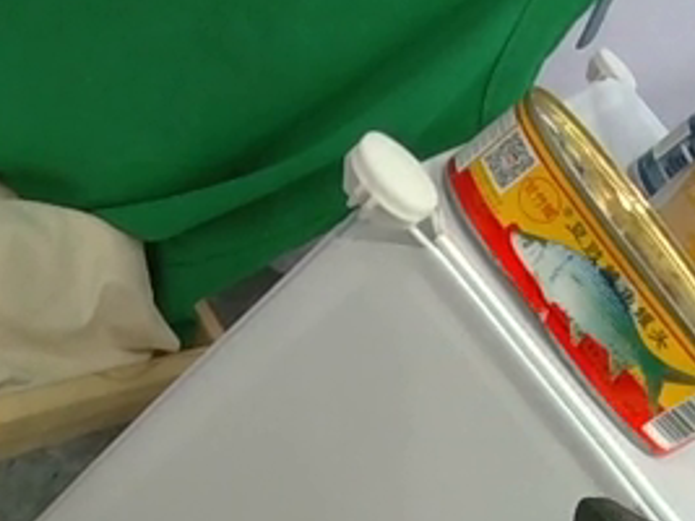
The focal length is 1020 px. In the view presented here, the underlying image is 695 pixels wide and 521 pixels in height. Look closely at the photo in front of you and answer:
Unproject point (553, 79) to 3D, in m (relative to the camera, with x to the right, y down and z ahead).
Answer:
(0.155, -0.135, 0.807)

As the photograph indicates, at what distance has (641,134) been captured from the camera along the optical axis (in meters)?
0.68

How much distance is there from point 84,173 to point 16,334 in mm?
104

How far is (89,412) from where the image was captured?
59.0cm

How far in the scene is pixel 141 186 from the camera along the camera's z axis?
596 millimetres

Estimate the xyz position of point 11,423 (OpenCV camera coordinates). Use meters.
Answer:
(-0.178, 0.086, 0.524)

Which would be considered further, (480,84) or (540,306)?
(480,84)

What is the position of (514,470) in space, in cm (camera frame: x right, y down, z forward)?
(6.1, 7.7, 37.2)

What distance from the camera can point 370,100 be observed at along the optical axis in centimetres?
54.6

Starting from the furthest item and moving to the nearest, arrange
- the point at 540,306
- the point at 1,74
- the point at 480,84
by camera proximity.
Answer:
the point at 1,74, the point at 480,84, the point at 540,306

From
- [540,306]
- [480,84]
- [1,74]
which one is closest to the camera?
[540,306]

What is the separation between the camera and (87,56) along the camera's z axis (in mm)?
569

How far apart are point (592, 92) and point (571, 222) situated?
308 mm

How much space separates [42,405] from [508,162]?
0.980 feet

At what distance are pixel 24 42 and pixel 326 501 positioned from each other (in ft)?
1.06

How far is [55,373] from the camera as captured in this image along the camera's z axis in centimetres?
57.5

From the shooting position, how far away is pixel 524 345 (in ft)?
1.19

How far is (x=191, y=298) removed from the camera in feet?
2.06

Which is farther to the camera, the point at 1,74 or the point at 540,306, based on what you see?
the point at 1,74

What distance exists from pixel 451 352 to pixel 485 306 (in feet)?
0.07

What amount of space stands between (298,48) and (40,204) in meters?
0.18

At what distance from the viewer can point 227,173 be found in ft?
1.92
